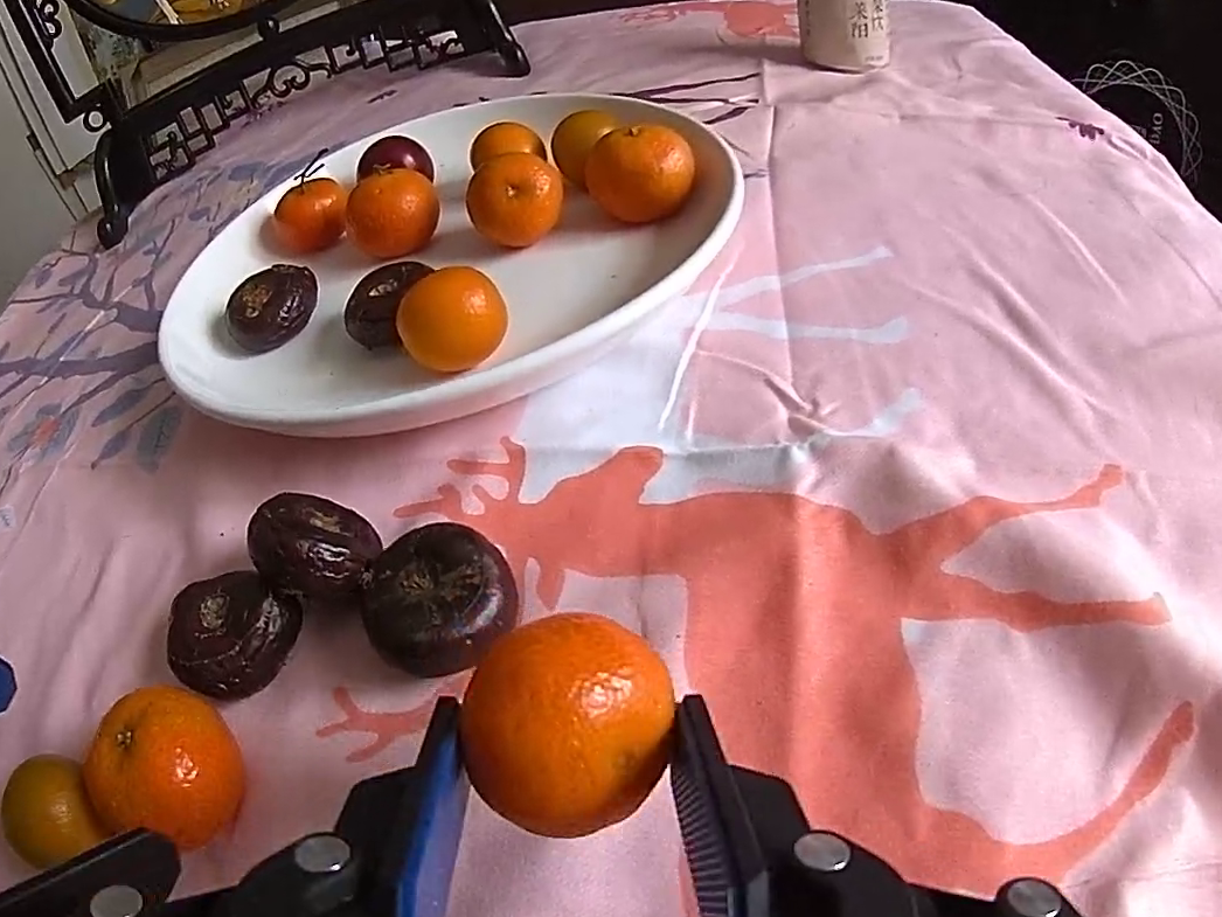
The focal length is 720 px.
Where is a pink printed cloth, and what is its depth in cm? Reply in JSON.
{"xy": [1009, 535], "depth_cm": 16.3}
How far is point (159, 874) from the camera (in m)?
0.112
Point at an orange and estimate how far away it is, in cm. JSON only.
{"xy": [569, 709], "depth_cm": 10.6}
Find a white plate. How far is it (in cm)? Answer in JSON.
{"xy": [595, 277], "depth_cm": 26.7}
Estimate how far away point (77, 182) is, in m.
1.149
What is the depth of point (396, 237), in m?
0.292
